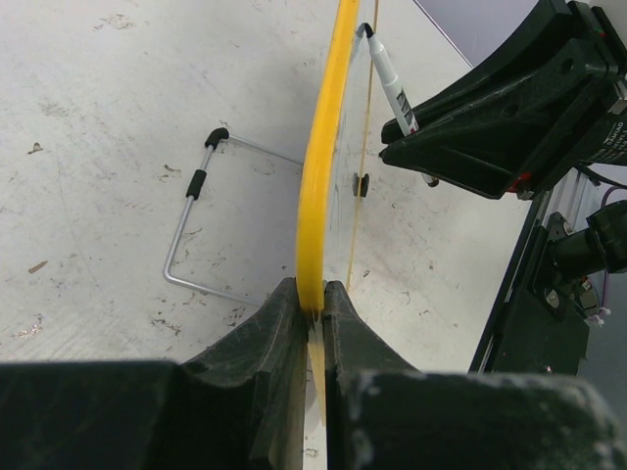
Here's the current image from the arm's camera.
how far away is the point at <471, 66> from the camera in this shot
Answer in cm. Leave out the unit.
74.3

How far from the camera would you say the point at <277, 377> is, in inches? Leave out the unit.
2.9

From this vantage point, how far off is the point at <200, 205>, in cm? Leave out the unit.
36.5

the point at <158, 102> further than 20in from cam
No

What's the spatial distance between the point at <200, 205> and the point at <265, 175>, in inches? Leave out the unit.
3.0

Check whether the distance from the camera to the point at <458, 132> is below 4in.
No

